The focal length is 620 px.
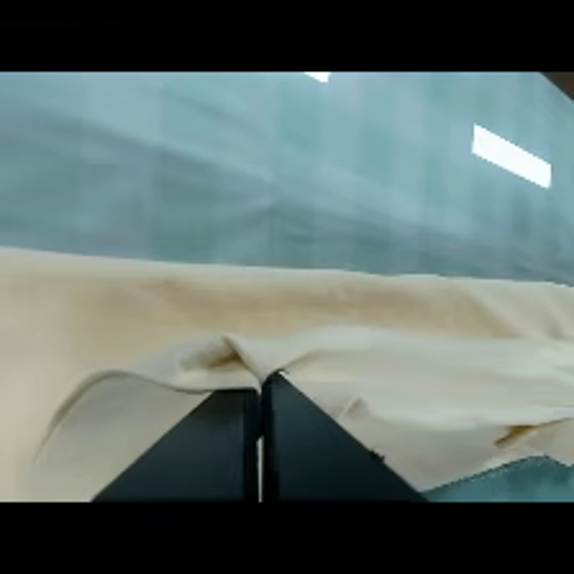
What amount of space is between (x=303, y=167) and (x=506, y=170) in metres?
0.278

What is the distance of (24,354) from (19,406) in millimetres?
20

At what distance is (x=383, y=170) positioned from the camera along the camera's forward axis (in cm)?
43.3

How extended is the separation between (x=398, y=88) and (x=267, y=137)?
0.147 metres

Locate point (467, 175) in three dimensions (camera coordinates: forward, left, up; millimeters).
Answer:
(516, -168, 102)

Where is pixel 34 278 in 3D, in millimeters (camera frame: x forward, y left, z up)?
(256, 97, 8)

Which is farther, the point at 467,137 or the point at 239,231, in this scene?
the point at 467,137

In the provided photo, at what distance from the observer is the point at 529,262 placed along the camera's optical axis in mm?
595

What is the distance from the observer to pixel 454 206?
501 mm

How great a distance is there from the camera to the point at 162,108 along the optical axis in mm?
307

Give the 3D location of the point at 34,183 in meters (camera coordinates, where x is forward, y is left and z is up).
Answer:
(0.260, 0.098, 0.048)

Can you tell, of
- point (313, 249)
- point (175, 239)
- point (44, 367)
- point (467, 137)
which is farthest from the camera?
point (467, 137)

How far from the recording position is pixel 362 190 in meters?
0.416

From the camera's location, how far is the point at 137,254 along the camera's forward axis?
0.959ft

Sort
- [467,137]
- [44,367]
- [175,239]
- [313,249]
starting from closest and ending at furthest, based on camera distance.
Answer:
[44,367] → [175,239] → [313,249] → [467,137]

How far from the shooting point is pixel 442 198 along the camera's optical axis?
0.487 metres

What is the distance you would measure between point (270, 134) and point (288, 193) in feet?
0.117

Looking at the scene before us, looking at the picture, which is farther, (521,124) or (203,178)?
(521,124)

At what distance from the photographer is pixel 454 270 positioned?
19.56 inches

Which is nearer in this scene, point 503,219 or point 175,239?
point 175,239

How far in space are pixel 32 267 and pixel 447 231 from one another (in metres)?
0.339

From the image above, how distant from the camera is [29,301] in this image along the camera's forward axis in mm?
253

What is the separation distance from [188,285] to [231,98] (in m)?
0.111
